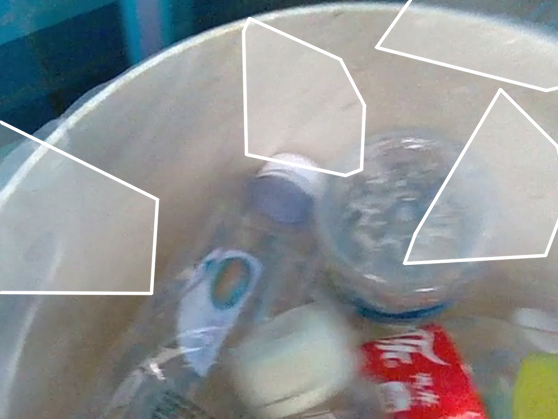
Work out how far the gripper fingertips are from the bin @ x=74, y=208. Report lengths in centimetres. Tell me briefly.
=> 10.4 centimeters away.
